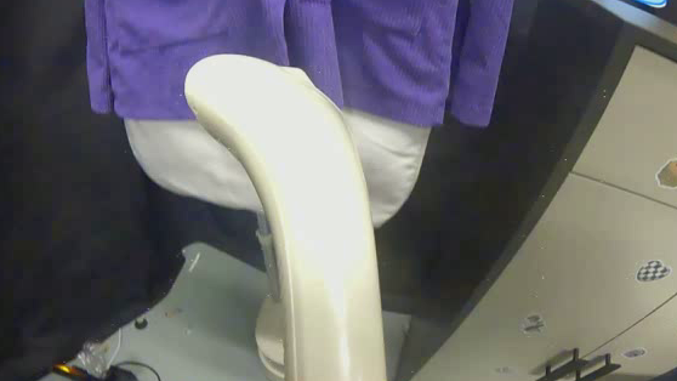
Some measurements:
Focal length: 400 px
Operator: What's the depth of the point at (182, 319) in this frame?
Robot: approx. 116.9 centimetres
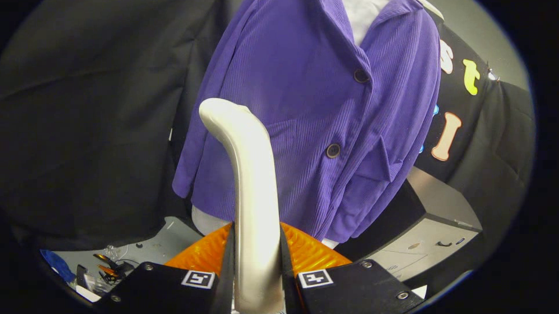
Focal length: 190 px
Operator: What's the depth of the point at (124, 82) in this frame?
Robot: approx. 44.5 centimetres
